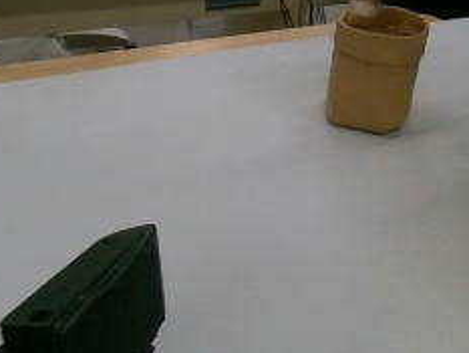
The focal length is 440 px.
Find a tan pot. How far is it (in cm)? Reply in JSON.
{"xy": [379, 51], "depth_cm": 29.5}
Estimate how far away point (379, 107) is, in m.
0.323
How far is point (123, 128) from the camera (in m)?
0.317
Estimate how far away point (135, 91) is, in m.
0.363
